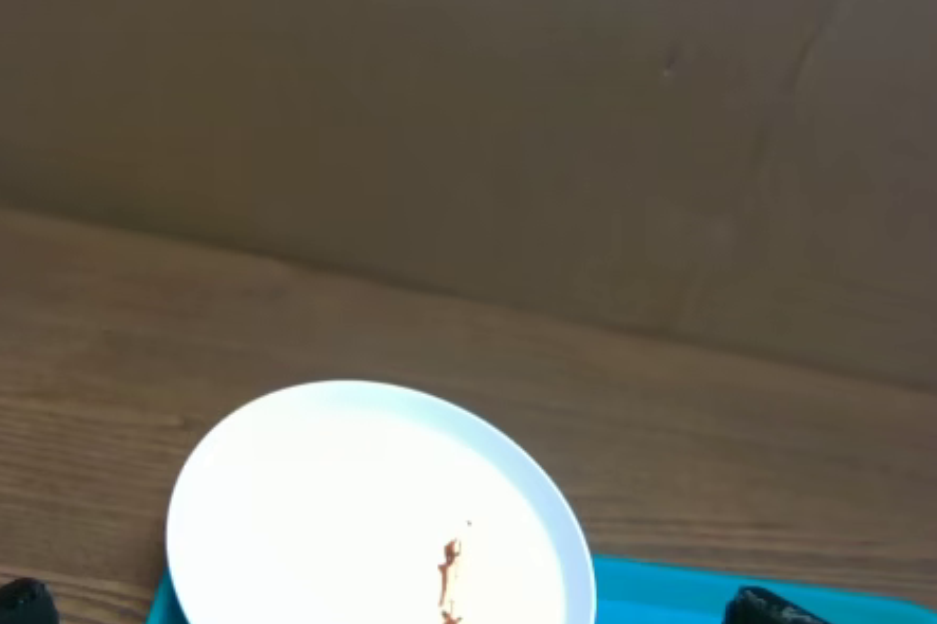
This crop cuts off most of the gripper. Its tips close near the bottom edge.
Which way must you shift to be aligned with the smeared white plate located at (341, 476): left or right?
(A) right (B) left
(B)
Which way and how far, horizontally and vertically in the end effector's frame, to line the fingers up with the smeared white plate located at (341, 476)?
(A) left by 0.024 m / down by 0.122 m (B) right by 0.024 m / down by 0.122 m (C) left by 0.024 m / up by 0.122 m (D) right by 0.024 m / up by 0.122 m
(A)
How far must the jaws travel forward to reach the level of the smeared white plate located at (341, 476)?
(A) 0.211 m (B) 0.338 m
(A)
